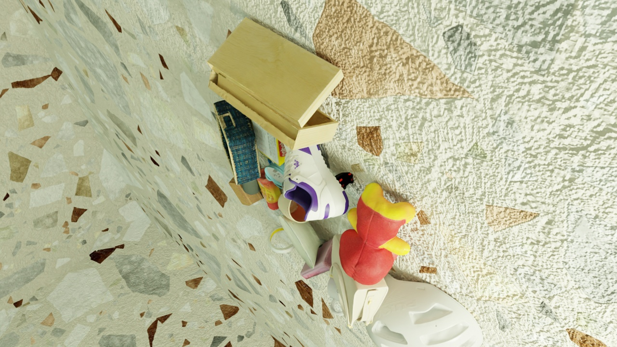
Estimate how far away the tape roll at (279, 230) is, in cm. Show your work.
Edges: (274, 229), (288, 252)
True size ≈ 8.5 cm
Apparent size = √((288 − 274)² + (252 − 229)²) = 27 px
Focal length ≈ 440 px
Depth = focal length × true size / apparent size = 440 × 8.5 / 27 = 138.5 cm
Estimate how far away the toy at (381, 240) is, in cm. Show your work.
Edges: (407, 202), (358, 282)
True size ≈ 19.5 cm
Apparent size = √((407 − 358)² + (282 − 202)²) = 94 px
Depth = focal length × true size / apparent size = 440 × 19.5 / 94 = 91.3 cm
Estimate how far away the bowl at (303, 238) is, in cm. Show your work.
Edges: (280, 216), (313, 267)
True size ≈ 17.0 cm
Apparent size = √((313 − 280)² + (267 − 216)²) = 61 px
Depth = focal length × true size / apparent size = 440 × 17.0 / 61 = 122.6 cm
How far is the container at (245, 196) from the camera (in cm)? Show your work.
Edges: (229, 181), (262, 198)
True size ≈ 11.9 cm
Apparent size = √((262 − 229)² + (198 − 181)²) = 37 px
Depth = focal length × true size / apparent size = 440 × 11.9 / 37 = 141.5 cm
